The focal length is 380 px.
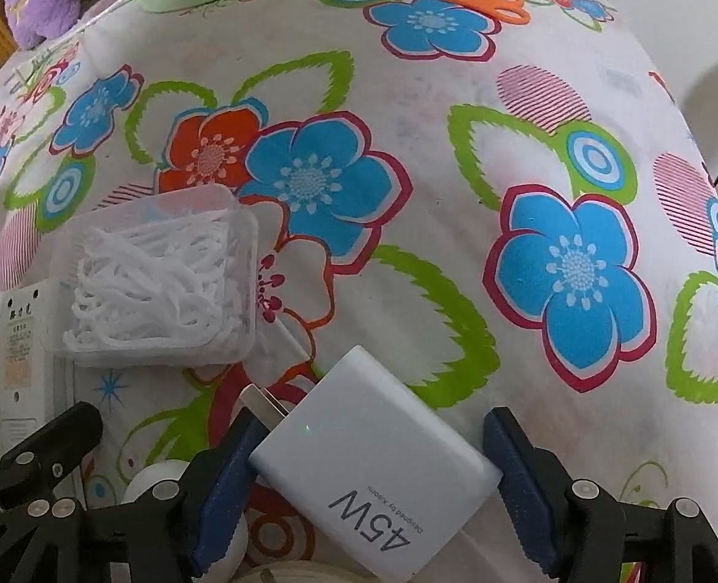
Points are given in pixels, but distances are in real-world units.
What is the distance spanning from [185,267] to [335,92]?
11.0 centimetres

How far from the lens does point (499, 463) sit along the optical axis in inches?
3.70

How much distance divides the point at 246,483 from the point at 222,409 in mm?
38

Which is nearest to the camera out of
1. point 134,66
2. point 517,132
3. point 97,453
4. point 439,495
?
point 439,495

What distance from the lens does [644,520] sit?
56mm

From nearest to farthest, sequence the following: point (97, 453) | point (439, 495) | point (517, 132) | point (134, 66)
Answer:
point (439, 495), point (97, 453), point (517, 132), point (134, 66)

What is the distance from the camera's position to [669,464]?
10.4 centimetres

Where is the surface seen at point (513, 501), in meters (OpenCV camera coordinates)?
(0.040, 0.054, 0.081)

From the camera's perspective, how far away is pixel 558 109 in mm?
162

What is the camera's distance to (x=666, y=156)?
0.501 feet

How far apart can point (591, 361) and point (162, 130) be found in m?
0.226

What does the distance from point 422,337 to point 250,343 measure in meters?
0.059

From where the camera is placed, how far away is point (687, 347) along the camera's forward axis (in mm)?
119

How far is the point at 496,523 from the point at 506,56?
0.230 m

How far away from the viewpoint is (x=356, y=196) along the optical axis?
0.479ft

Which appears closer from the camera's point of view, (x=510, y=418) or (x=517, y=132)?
(x=510, y=418)

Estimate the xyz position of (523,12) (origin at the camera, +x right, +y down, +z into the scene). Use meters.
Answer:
(0.112, -0.201, 0.195)

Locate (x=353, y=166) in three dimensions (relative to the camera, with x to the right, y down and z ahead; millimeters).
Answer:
(-3, -52, 151)

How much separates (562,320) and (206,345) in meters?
0.127

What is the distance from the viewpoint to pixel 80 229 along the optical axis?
151 millimetres

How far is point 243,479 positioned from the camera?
0.089 m

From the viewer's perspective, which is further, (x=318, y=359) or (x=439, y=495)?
(x=318, y=359)

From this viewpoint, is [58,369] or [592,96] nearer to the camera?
[58,369]
